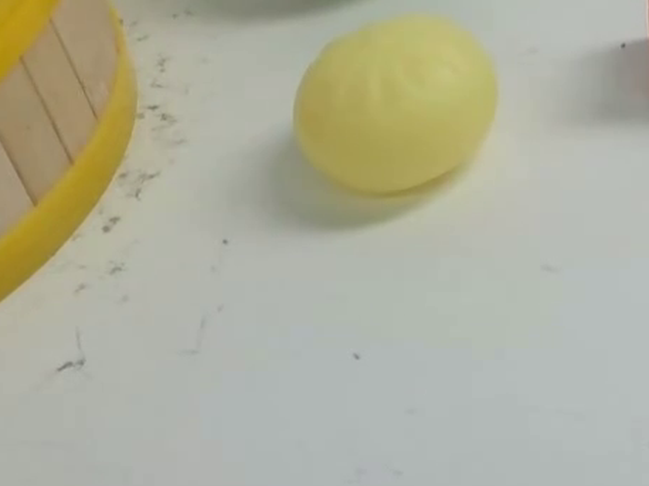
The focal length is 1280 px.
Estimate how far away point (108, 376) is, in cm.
31.1
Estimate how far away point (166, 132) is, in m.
0.38
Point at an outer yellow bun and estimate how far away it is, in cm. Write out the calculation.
Location: (397, 89)
Edge pixels: (296, 138), (493, 72)
Apparent span = √((493 - 296)² + (138 - 72)²) = 208 px
Real span ≈ 5.2 cm
Depth = focal length · real span / apparent span = 1280 · 5.2 / 208 = 32.0 cm
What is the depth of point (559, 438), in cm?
26.6
